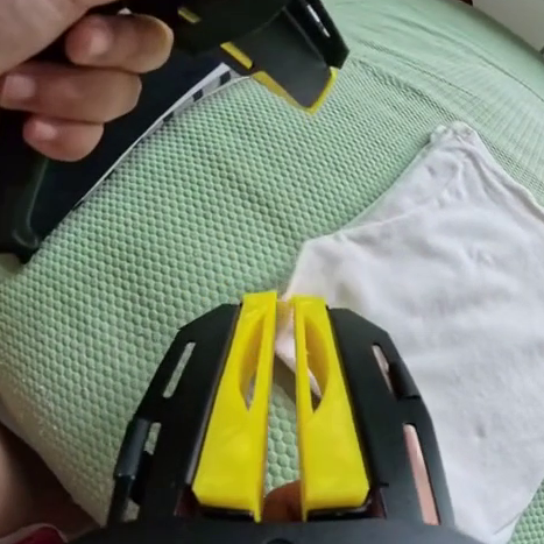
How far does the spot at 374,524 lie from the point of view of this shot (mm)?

Roughly 44 mm.

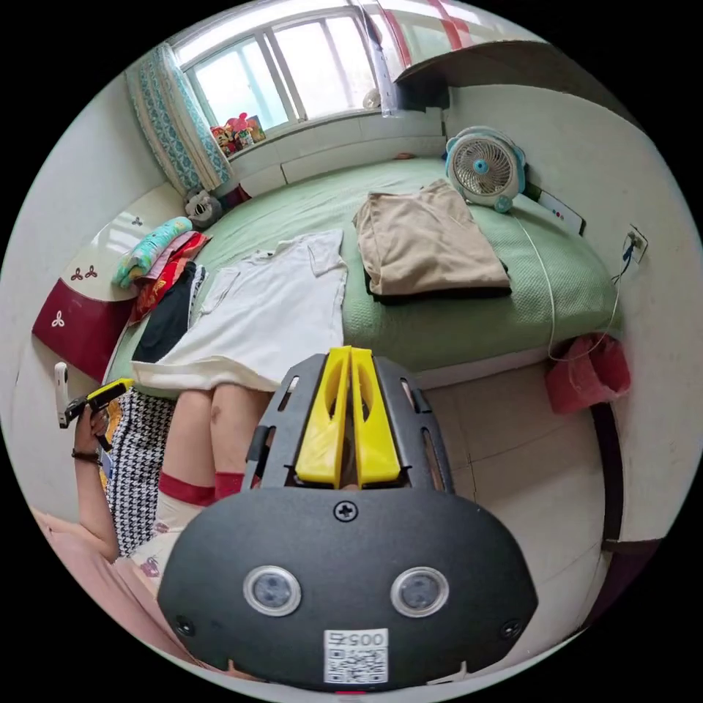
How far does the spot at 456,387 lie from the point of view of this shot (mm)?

Roughly 782 mm.

